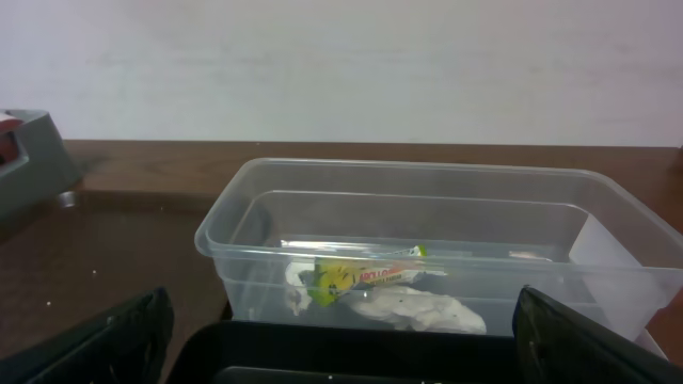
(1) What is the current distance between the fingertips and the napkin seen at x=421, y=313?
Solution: Approximately 16.9 centimeters.
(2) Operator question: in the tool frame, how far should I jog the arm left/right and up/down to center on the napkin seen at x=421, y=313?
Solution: Right: 5.8 centimeters, then down: 10.9 centimeters.
